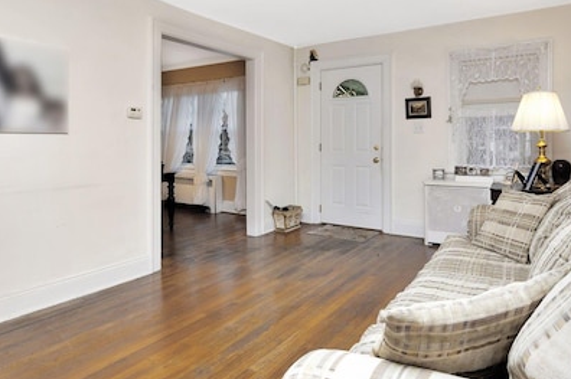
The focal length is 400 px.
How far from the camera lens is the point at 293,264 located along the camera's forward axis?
365 cm

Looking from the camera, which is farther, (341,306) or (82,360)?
(341,306)

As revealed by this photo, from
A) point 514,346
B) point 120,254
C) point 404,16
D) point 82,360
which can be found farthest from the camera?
point 404,16

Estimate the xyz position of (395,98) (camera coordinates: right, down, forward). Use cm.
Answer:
(129, -106, 454)

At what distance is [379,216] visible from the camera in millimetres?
4836

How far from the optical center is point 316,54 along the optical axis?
16.6 ft

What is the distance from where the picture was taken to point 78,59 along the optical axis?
2.94m

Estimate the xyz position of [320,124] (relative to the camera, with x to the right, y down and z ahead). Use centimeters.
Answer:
(47, -85, 516)

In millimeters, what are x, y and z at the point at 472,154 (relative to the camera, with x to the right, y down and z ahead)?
(1972, -369, 4103)

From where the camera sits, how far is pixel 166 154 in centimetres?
730

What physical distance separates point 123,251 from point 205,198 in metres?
3.36

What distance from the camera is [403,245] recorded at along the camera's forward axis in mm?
4200

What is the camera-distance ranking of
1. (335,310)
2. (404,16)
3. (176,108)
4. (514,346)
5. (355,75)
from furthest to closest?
(176,108) > (355,75) > (404,16) > (335,310) > (514,346)

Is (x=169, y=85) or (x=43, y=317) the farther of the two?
(x=169, y=85)

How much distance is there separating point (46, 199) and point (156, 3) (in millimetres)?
1826

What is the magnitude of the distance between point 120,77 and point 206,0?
1020 millimetres

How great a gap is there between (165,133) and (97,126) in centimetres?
427

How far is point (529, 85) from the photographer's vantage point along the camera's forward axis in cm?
376

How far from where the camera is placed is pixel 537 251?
193 cm

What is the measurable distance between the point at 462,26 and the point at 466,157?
1.39m

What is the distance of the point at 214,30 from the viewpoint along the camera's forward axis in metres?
4.04

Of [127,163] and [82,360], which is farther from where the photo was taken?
[127,163]

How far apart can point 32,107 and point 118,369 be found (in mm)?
1759
